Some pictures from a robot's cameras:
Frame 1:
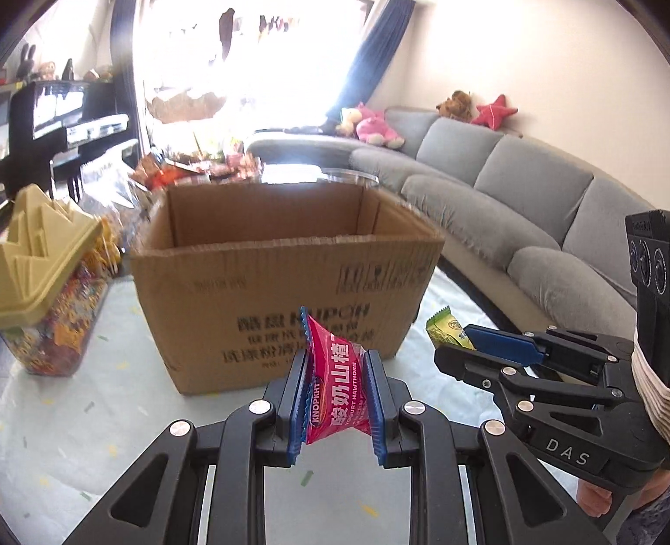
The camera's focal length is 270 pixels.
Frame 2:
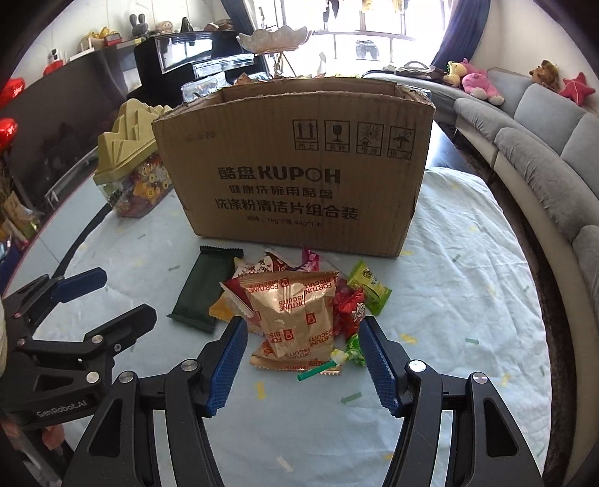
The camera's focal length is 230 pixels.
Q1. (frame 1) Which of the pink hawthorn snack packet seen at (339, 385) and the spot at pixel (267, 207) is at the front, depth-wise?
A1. It looks like the pink hawthorn snack packet seen at (339, 385) is nearer.

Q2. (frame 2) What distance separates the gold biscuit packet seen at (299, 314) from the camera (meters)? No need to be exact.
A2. Approximately 0.14 m.

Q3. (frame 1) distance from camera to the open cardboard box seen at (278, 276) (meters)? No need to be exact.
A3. The open cardboard box seen at (278, 276) sits about 0.18 m away.

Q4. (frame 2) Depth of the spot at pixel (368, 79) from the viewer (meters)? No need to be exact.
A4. About 0.20 m.

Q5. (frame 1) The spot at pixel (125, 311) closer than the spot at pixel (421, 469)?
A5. No.

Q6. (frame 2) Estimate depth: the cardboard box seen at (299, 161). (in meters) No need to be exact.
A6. The camera is 0.16 m from the cardboard box seen at (299, 161).

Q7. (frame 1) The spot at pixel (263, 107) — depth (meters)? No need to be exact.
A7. Somewhere near 2.51 m.

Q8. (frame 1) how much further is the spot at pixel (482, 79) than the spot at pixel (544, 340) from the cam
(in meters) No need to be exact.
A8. The spot at pixel (482, 79) is farther by 1.37 m.

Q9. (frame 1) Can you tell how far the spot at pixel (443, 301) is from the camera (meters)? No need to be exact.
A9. 0.40 m or so.

